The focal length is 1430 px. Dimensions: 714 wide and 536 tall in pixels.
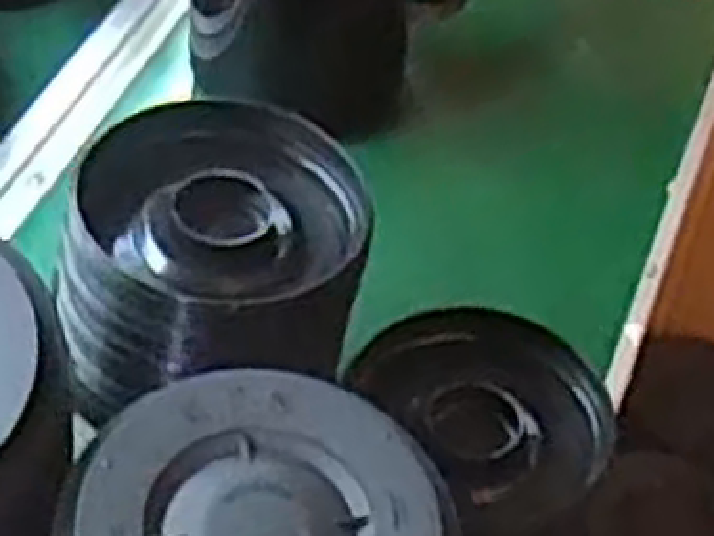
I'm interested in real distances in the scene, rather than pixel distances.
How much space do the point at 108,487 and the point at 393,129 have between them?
47.2cm

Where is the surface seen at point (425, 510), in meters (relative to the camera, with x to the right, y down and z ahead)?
(0.021, 0.074, 0.437)

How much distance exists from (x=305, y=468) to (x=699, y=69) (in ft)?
1.814

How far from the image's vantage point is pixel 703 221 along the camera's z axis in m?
1.044

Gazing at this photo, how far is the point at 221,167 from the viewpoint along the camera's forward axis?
608mm

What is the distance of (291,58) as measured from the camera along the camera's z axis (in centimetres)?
81.3

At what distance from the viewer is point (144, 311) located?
575 mm

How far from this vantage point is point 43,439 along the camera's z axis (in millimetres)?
446

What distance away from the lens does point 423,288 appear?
31.49 inches

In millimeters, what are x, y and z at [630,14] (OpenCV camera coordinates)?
(184, -172, 983)

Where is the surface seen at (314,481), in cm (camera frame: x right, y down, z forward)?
(-1.3, 6.6, 44.5)

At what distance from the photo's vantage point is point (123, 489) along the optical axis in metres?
0.430

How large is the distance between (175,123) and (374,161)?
25.5cm

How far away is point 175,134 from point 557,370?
0.209 m

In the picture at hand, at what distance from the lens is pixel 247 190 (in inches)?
23.77

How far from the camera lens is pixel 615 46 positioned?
943mm
